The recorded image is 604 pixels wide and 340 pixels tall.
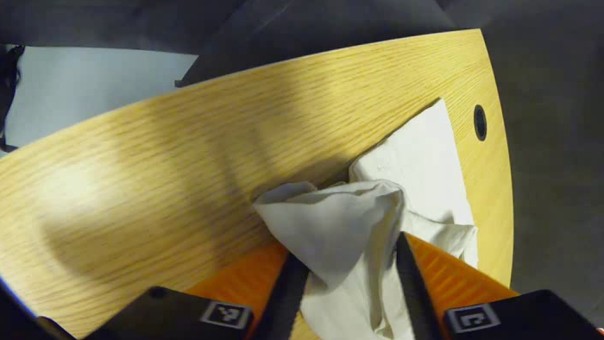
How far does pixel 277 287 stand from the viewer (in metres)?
0.097

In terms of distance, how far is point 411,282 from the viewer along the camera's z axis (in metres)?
0.096

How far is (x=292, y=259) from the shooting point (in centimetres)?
12.1

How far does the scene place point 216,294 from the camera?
89mm

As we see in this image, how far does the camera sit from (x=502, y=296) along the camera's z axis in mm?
67

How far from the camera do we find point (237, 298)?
0.087 meters

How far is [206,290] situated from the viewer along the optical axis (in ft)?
0.302

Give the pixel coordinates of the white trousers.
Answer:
(366,229)

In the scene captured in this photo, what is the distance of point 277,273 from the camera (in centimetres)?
10.7
